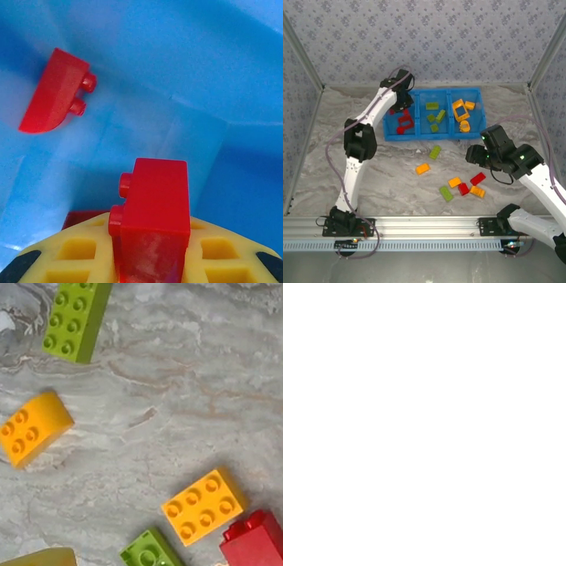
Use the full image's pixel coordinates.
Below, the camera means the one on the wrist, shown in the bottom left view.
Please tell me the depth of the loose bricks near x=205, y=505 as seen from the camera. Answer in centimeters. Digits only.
27.8

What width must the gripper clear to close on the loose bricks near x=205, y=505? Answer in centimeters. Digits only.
3.2

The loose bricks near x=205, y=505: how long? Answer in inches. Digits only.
2.0

